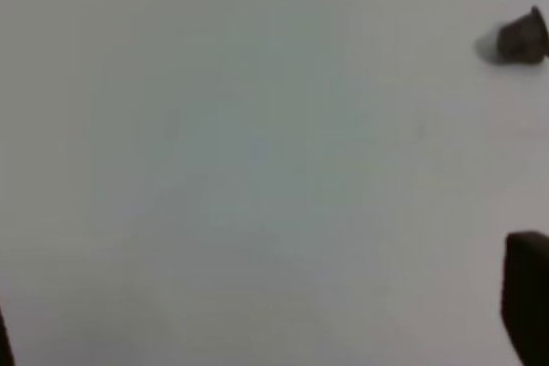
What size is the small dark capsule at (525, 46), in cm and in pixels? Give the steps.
True span ≈ 3.0 cm
Opposite edges: (513, 21), (533, 63)
Span in the image = √((533 - 513)² + (63 - 21)²) = 47 px
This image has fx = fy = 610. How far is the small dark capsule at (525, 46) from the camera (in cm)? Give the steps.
Distance = focal length · true span / span in the image = 610 · 3.0 / 47 = 38.9 cm
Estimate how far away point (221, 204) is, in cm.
38.3
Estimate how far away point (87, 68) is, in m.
0.452
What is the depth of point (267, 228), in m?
0.371
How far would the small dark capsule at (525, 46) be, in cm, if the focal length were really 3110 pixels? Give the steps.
Distance = focal length · true span / span in the image = 3110 · 3.0 / 47 = 198.5 cm
